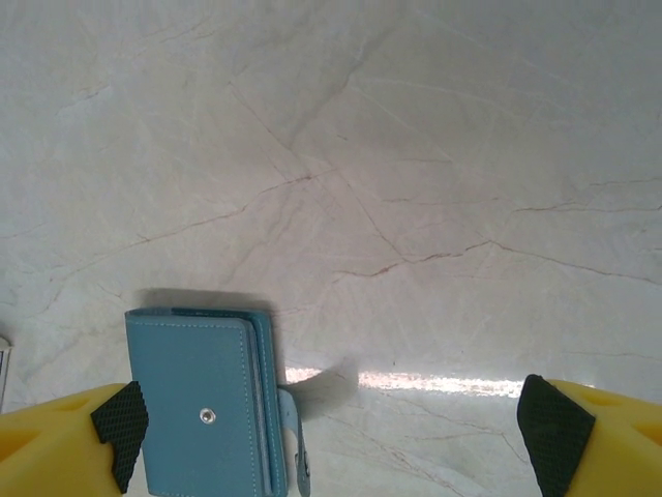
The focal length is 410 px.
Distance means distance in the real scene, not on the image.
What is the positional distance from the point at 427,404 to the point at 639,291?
97mm

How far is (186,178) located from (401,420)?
0.157 metres

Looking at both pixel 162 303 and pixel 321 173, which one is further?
pixel 162 303

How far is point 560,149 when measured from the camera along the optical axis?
15.5 centimetres

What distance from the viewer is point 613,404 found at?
0.075m

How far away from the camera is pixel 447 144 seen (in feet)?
0.544

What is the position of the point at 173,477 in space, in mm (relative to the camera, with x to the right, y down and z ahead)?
(-83, 124, 219)

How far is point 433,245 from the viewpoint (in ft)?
0.571

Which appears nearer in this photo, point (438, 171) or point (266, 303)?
point (438, 171)

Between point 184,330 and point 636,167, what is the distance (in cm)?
20.3

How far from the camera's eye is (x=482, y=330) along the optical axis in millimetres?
174

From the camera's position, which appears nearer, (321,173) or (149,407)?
(321,173)

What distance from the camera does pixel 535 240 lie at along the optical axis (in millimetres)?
162

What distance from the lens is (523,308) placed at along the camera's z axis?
0.550 ft

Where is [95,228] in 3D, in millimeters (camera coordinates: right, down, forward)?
(-128, -12, 224)

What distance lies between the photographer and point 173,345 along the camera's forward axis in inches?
7.96

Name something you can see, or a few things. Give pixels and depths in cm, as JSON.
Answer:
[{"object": "card holder", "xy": [202, 409], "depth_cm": 20.5}]

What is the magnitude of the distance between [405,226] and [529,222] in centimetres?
4.9
